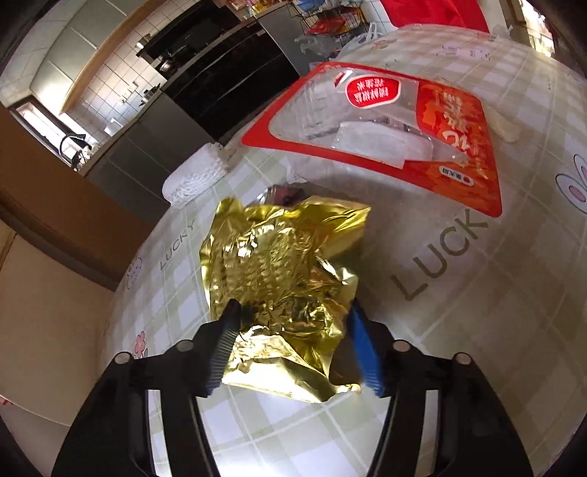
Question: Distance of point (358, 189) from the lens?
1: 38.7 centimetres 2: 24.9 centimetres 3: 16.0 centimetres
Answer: 3

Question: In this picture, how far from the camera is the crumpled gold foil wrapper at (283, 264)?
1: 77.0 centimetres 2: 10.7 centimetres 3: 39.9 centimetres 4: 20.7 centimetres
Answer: 2

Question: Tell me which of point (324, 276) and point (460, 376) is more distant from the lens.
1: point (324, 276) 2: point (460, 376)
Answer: 1

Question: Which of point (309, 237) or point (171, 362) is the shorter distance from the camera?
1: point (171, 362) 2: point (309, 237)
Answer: 1

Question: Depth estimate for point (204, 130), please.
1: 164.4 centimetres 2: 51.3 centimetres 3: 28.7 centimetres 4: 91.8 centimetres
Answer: 1

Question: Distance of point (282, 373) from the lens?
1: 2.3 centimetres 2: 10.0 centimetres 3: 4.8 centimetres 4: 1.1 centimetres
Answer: 2

